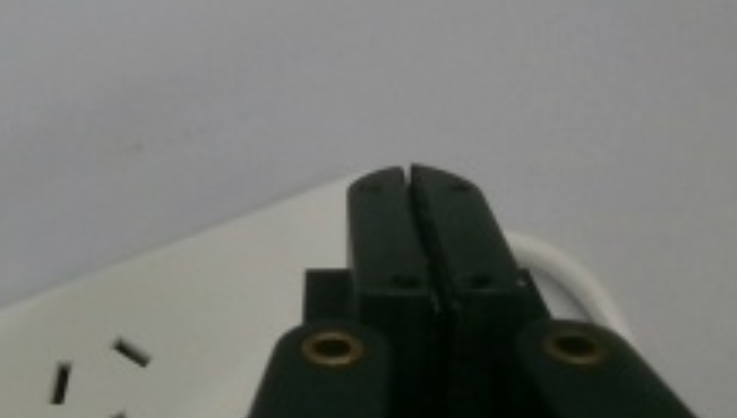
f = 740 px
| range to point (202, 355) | 14 cm. |
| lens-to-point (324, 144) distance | 21 cm. |
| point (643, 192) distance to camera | 22 cm. |
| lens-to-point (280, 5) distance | 24 cm. |
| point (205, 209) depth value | 19 cm. |
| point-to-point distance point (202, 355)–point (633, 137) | 16 cm. |
